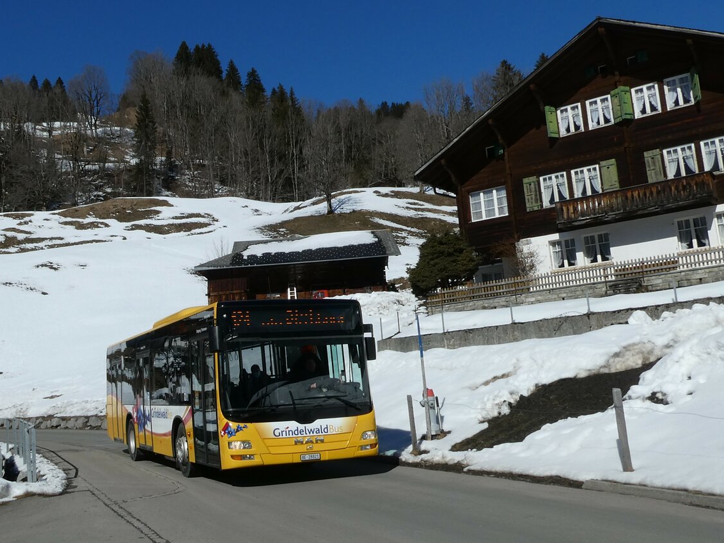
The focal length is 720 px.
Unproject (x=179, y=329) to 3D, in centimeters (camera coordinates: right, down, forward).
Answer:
(-354, 113, 1390)

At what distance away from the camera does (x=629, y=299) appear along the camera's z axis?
23.5m

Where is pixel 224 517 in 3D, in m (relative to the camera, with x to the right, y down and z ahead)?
(-1.75, 3.13, 9.12)

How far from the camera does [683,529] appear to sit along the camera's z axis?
715 cm

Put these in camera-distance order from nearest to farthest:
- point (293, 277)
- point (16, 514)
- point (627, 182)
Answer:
point (16, 514)
point (627, 182)
point (293, 277)

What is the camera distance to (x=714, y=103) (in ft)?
105

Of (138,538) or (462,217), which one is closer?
(138,538)

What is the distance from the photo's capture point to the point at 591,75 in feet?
116

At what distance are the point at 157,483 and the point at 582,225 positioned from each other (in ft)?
85.5

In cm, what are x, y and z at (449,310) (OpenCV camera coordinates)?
(372, 165, 3025)

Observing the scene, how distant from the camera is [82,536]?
824cm

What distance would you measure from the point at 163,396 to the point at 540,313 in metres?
13.7

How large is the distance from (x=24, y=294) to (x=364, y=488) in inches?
2128

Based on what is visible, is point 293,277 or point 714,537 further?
point 293,277

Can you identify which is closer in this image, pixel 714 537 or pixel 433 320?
pixel 714 537

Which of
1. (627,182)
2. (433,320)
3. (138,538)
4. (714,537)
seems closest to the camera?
(714,537)

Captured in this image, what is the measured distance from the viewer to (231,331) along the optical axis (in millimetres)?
11875

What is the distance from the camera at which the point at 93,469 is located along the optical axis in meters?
15.7

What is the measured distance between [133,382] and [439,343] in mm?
9474

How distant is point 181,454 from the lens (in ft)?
45.2

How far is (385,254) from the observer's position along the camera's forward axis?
55150mm

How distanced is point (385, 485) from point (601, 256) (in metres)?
26.3

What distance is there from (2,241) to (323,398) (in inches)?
3097
